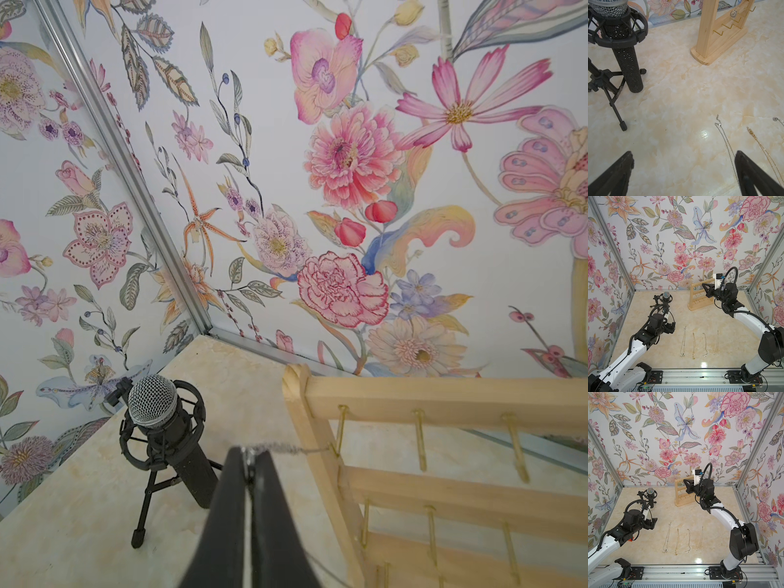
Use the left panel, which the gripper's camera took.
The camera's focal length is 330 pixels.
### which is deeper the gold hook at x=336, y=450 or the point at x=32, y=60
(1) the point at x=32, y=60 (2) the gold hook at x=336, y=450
1

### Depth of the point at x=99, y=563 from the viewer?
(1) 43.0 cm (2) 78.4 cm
1

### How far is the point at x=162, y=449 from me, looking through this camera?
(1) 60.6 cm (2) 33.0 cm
2

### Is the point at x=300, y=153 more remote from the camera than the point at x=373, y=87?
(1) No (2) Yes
2

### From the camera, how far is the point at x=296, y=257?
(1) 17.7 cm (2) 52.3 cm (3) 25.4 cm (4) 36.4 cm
2

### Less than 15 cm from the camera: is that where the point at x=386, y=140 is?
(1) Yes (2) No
2

